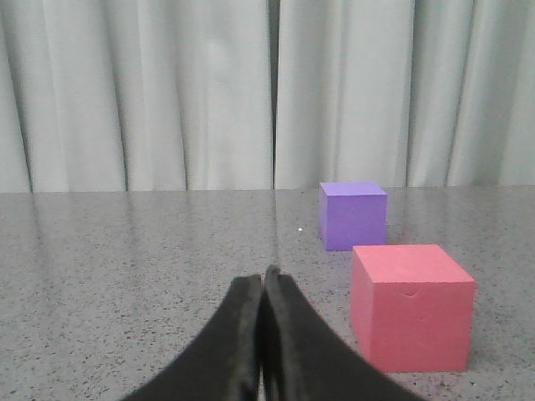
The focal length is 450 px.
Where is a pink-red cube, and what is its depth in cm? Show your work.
Pixel: (411, 292)
Opposite edges: (412, 244), (412, 371)
Size in the image = 371 − 244 = 127 px
True size ≈ 8.2 cm
Depth = focal length × true size / size in the image = 450 × 8.2 / 127 = 29.1 cm
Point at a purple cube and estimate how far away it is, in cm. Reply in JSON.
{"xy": [351, 205], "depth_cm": 45.7}
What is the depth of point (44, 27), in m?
0.677
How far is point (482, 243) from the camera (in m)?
0.482
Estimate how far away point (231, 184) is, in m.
0.740
